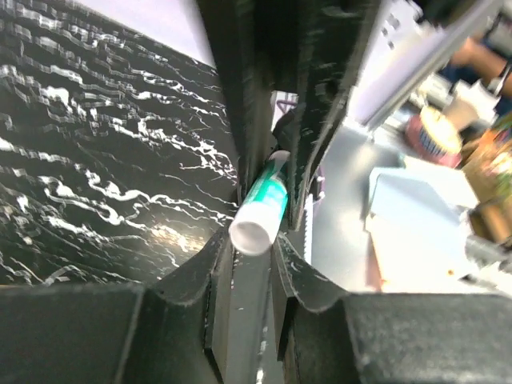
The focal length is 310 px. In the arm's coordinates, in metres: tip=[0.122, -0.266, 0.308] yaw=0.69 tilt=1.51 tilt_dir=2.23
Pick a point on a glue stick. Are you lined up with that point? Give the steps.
Glue stick: at (254, 226)
Where the gripper would land if lowered straight down: (253, 235)
Offset right in the image ≈ -0.010 m
Offset up in the image ≈ -0.009 m, ignoring height (the point only appears above the landing spot because of the viewpoint)
Image right, in the arm's axes = (cos(yaw), sin(yaw)) = (cos(0.69), sin(0.69)) = (0.771, 0.637)
Image up, in the arm's axes = (-sin(yaw), cos(yaw)) = (-0.637, 0.771)
Move = offset right * image right + offset up * image up = -0.010 * (0.771, 0.637) + (-0.009) * (-0.637, 0.771) = (-0.002, -0.013) m
Target = tip + move = (0.122, -0.266) + (-0.002, -0.013) = (0.120, -0.279) m
Distance to move = sqrt((-0.002)^2 + (-0.013)^2) = 0.013 m
Lined up (within 0.02 m)? 0.013 < 0.02, so yes
